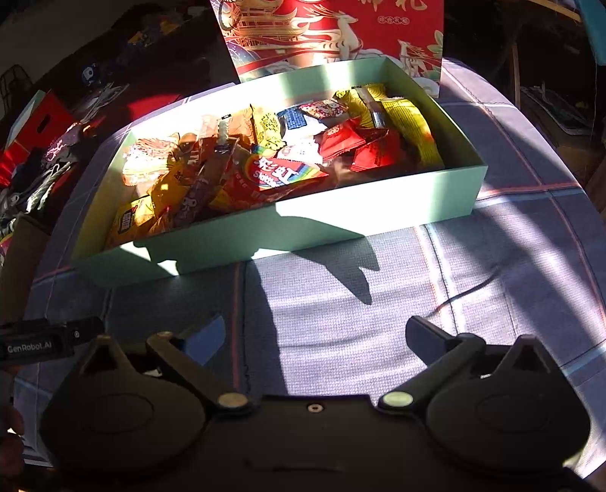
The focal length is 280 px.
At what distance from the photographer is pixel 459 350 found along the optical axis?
0.244 ft

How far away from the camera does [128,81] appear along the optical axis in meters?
0.908

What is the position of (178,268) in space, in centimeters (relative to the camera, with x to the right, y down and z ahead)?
(-12.1, 1.7, 23.1)

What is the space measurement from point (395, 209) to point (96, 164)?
1.895 ft

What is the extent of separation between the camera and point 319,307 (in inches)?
7.99

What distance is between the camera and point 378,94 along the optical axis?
1.013 feet

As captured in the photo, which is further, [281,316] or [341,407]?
[281,316]

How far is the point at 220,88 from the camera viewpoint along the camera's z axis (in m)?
0.464

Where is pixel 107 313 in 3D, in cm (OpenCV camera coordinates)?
(-21.6, 6.7, 23.3)

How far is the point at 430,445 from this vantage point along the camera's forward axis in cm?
4.1

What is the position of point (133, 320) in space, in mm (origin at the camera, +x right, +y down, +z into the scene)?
(-171, 67, 223)

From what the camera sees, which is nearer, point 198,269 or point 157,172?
point 198,269

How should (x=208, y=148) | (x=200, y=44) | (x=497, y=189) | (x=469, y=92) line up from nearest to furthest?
1. (x=497, y=189)
2. (x=208, y=148)
3. (x=469, y=92)
4. (x=200, y=44)

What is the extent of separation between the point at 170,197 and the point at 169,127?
159 mm

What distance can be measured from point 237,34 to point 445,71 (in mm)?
349

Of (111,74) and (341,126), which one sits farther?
(111,74)

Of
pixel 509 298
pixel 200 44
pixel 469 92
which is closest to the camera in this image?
pixel 509 298

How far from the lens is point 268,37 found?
321mm

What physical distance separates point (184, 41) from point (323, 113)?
2.740 metres

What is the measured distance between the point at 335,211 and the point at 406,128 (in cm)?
12.5

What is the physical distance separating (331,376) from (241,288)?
0.100 metres

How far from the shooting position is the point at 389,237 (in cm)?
22.3

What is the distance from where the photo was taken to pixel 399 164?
23.4 centimetres
